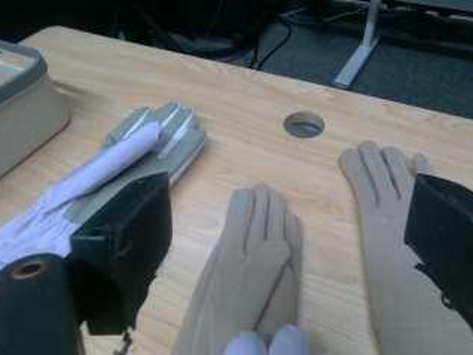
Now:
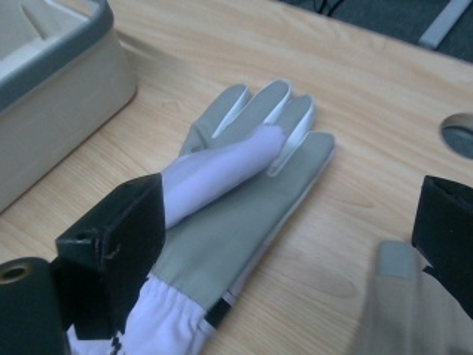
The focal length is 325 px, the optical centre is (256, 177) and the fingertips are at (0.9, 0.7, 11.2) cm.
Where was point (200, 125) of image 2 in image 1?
[113, 134]
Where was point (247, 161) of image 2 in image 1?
[136, 145]
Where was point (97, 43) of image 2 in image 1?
[33, 84]
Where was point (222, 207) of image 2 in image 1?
[124, 179]
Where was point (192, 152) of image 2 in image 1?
[104, 148]
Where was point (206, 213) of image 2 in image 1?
[112, 184]
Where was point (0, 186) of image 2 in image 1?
out of view
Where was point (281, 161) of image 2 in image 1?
[168, 148]
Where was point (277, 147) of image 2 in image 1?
[156, 135]
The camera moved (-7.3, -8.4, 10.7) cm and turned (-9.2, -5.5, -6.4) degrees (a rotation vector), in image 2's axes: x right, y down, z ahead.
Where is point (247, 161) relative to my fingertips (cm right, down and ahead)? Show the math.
Same point in image 1: (136, 145)
Lens distortion: small
With the camera's turn undone = (136, 145) rotated by (9.2, 5.5, 6.4) degrees = (174, 81)
Parallax in y = 81 - 161 = -80 px
Pixels from centre = 81 - 177 = -96 px
Depth = (focal length × move down - pixels from centre × move ahead) / parallax = (325 × (-8.4) - (-96) × 10.7) / (-80) = (-2730 - (-1027.2)) / (-80) = -1702.8 / (-80) = 21.3 cm
Right of the camera = (x - centre x) × depth / focal length = (247 - 256) × 21.3 / 325 = -0.6 cm
Down from the camera = (y - centre y) × depth / focal length = (161 - 177) × 21.3 / 325 = -1.0 cm
From the fingertips = (right, down, depth) - fingertips = (-0.6, -1.0, 21.3) - (0.9, 0.7, 11.2) = (-1.5, -1.7, 10.1) cm
Between the fingers? no
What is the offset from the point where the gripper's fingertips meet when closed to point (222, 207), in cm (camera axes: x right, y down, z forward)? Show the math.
Same point in image 1: (124, 179)
Lens distortion: small
With the camera's turn undone = (124, 179) rotated by (9.2, 5.5, 6.4) degrees = (161, 114)
Parallax in y = 114 - 207 = -93 px
Pixels from centre = 114 - 177 = -63 px
Depth = (focal length × move down - pixels from centre × move ahead) / parallax = (325 × (-8.4) - (-63) × 10.7) / (-93) = (-2730 - (-674.1)) / (-93) = -2055.9 / (-93) = 22.1 cm
Right of the camera = (x - centre x) × depth / focal length = (222 - 256) × 22.1 / 325 = -2.3 cm
Down from the camera = (y - centre y) × depth / focal length = (207 - 177) × 22.1 / 325 = 2.0 cm
From the fingertips = (right, down, depth) - fingertips = (-2.3, 2.0, 22.1) - (0.9, 0.7, 11.2) = (-3.2, 1.3, 10.9) cm
Between the fingers? no
